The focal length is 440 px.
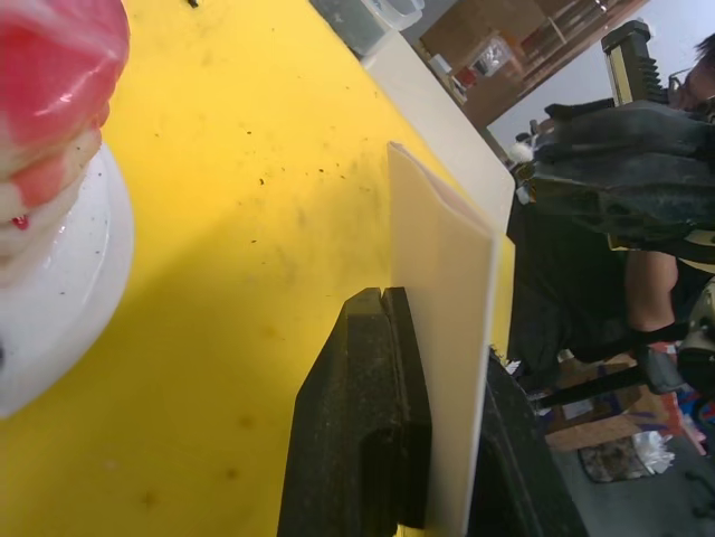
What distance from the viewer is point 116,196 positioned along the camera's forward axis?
0.127m

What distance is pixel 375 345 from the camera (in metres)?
0.068

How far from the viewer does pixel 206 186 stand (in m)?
0.166

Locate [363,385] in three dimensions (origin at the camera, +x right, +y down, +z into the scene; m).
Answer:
(0.001, 0.016, 0.062)

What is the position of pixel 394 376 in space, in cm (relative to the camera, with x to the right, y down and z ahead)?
(0.5, 1.5, 6.3)

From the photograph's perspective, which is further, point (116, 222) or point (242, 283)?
point (242, 283)

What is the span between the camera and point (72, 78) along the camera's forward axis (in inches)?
2.90

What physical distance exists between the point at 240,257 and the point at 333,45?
227 millimetres

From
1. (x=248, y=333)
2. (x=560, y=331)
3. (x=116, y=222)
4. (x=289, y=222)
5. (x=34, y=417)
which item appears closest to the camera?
(x=34, y=417)

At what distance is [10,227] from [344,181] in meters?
0.171

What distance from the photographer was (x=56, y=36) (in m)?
0.068

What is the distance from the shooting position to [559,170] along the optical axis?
0.099m

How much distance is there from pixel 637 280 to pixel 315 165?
0.831 meters

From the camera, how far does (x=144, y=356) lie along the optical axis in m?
0.120

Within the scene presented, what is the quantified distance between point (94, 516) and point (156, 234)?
0.263 feet

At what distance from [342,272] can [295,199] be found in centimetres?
4.0

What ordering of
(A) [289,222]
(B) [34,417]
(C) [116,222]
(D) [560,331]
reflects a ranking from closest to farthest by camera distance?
(B) [34,417] → (C) [116,222] → (A) [289,222] → (D) [560,331]

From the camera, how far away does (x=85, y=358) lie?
11.0 centimetres

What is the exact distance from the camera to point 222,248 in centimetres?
15.7

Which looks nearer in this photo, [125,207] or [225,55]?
[125,207]

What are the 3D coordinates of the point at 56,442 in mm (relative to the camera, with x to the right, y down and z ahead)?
(-68, 39, 97)

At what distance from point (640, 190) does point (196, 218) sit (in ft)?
0.442

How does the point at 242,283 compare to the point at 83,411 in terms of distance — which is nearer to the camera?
the point at 83,411
